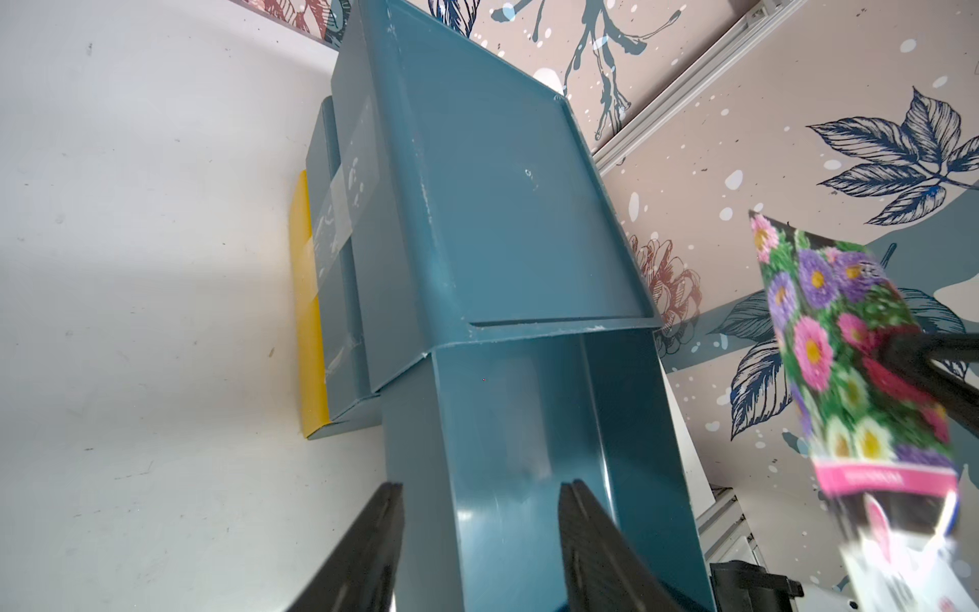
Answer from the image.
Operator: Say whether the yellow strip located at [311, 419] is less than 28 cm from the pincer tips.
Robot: yes
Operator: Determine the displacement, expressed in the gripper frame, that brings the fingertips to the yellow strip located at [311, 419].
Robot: left by 13.0 cm, down by 10.3 cm, forward by 12.9 cm
